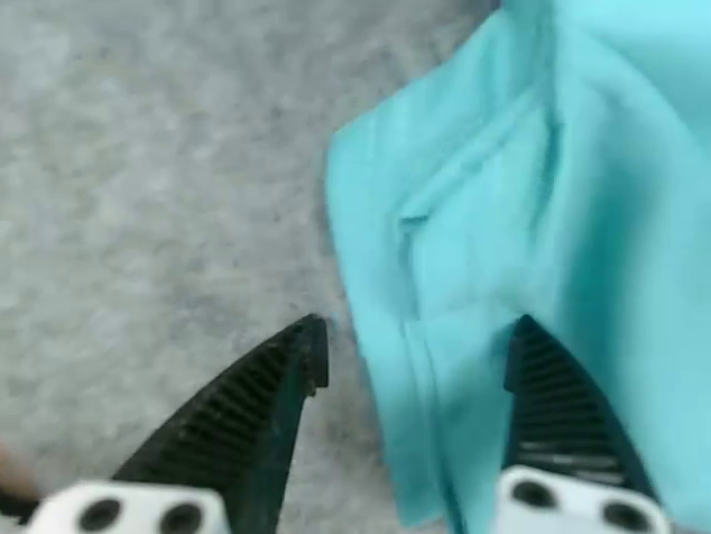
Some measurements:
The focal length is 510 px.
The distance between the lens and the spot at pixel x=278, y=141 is 3.9 in.
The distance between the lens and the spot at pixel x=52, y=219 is 4.2 in.
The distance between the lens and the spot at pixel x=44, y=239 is 4.3 in.
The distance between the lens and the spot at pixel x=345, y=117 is 3.8 in.
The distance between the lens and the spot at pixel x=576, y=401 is 3.6 in.
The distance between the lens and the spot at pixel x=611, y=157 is 3.9 in.
